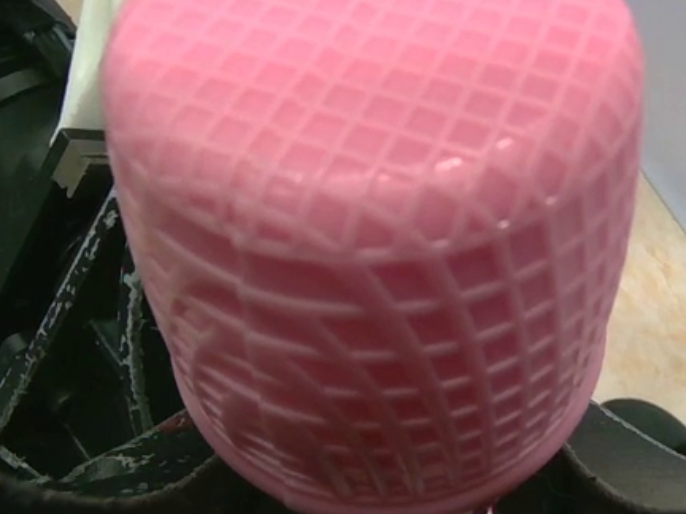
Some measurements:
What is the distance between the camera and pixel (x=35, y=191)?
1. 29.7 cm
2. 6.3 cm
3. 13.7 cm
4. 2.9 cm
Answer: 3
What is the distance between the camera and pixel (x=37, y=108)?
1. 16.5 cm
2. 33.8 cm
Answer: 1
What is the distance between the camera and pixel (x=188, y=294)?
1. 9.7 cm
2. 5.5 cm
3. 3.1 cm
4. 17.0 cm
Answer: 2
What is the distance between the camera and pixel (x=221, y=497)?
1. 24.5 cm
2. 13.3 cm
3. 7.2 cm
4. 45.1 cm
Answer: 3
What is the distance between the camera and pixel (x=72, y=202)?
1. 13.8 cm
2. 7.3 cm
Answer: 1
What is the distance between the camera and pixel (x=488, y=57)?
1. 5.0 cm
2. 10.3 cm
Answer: 1
